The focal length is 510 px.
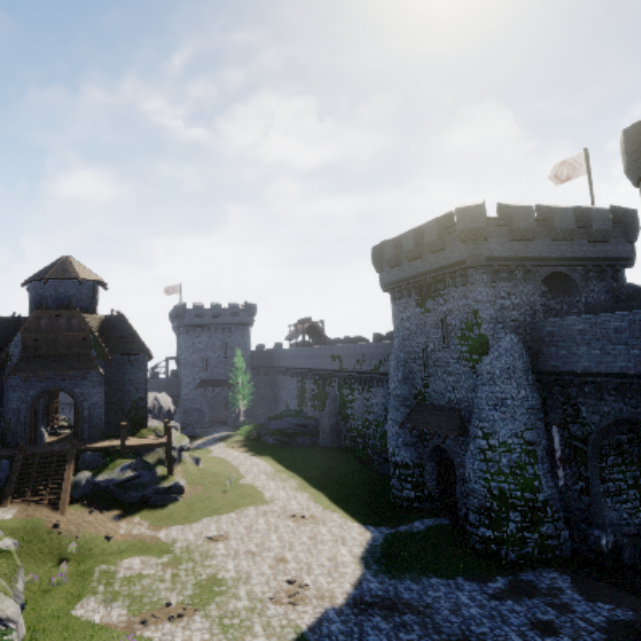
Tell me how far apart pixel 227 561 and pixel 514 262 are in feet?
67.8

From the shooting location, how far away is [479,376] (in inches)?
1103

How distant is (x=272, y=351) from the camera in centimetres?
7770

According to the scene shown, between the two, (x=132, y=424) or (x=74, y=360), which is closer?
(x=74, y=360)

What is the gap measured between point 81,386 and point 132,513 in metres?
9.82

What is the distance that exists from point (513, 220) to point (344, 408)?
100ft

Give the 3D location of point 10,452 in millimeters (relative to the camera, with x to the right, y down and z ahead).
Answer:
(-19578, 8237, 31500)

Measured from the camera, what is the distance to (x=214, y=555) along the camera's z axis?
25583mm

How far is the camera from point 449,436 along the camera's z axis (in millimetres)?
30966

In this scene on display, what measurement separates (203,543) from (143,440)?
10607 mm

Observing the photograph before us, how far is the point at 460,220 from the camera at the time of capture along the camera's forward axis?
27.2 m

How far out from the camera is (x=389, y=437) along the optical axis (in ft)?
116

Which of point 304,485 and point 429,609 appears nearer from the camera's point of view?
point 429,609

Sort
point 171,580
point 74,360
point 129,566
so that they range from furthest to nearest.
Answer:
point 74,360 → point 129,566 → point 171,580

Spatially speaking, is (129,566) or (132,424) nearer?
(129,566)

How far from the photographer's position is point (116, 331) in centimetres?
3911

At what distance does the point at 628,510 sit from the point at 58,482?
3017cm

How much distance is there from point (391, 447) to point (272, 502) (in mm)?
8513

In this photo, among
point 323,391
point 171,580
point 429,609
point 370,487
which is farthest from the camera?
point 323,391

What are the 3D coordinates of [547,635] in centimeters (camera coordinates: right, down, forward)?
(757, 1061, 1945)

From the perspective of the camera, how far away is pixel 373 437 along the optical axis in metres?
47.5

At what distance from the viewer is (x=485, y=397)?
27.4 metres

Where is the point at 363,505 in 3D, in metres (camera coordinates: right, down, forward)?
(2.54, 11.55, 34.24)
